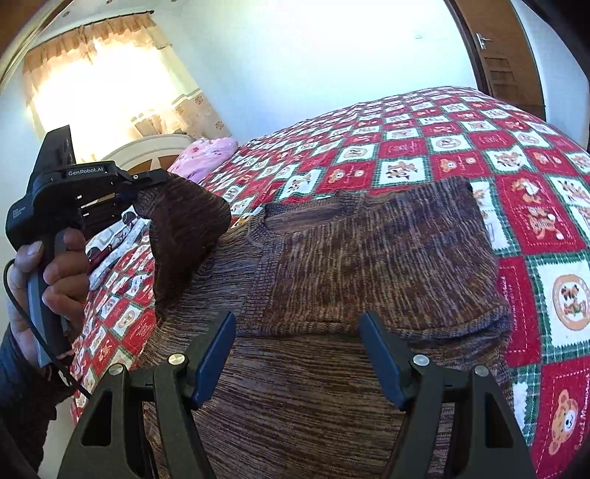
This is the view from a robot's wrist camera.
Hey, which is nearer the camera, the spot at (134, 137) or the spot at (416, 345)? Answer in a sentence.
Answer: Of the spot at (134, 137) and the spot at (416, 345), the shallower in depth is the spot at (416, 345).
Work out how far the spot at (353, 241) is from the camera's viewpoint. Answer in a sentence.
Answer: Measured from the camera, the spot at (353, 241) is 22.9cm away.
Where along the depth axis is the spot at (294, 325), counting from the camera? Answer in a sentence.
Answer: The camera is separated from the spot at (294, 325) by 18.1cm.
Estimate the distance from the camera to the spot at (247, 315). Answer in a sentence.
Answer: From where the picture was taken, the spot at (247, 315) is about 21.8cm away.
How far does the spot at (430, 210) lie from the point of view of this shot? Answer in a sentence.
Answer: The distance from the camera to the spot at (430, 210) is 19.6cm.
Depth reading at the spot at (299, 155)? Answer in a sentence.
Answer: The distance from the camera to the spot at (299, 155) is 59.3cm.
